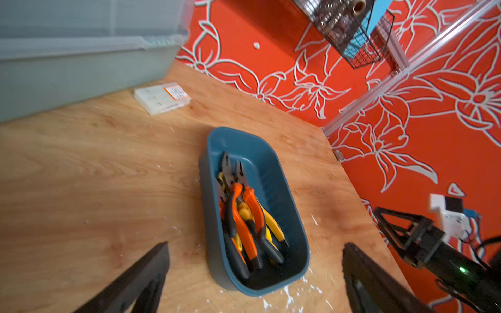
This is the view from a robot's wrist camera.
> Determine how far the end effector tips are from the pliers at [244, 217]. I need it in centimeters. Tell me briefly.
That's about 19.9 centimetres.
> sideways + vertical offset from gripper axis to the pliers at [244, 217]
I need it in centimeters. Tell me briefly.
Shift 1.4 centimetres to the left and 13.1 centimetres down.
